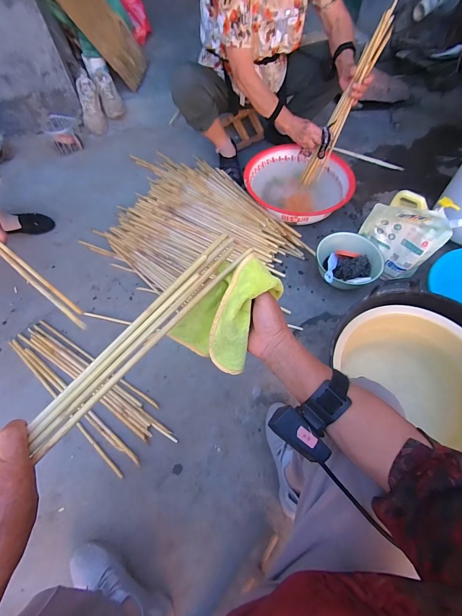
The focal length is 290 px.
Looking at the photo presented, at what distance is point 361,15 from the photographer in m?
1.520

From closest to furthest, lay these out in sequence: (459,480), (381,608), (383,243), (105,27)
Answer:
(381,608) → (459,480) → (383,243) → (105,27)

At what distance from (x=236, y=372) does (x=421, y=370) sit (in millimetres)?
566

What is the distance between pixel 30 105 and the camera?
1220mm

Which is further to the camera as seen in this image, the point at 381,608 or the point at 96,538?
the point at 96,538

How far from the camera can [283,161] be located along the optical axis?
111.6 cm

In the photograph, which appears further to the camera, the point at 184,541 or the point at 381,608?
the point at 184,541

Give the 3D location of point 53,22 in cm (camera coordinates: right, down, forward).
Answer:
(-71.1, -114.4, 115.5)

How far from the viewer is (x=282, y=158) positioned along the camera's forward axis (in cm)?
111.2

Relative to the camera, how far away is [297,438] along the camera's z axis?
1.051ft

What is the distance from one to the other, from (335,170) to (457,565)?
43.98 inches

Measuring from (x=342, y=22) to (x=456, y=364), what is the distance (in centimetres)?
103.1

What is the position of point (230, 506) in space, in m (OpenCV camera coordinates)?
(0.000, 0.446, 0.649)

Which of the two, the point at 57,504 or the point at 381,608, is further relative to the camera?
the point at 57,504

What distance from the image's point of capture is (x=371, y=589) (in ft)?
0.771

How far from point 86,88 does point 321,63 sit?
0.986 metres

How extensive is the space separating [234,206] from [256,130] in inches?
18.43

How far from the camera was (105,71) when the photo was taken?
4.241 ft

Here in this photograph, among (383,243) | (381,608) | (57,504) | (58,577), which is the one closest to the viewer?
(381,608)

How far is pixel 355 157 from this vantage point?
1196 mm

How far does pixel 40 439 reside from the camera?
0.965 ft

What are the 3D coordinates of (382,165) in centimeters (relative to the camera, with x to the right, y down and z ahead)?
(61.7, -58.1, 117.2)

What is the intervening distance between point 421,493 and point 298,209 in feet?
3.075
